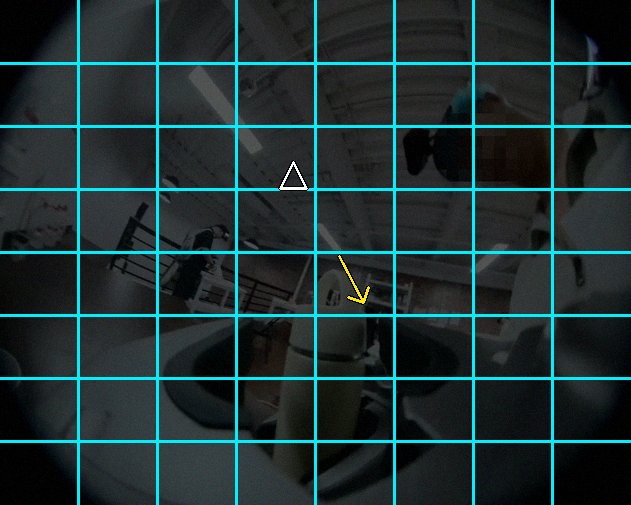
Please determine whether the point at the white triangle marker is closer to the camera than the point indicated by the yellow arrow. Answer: Yes.
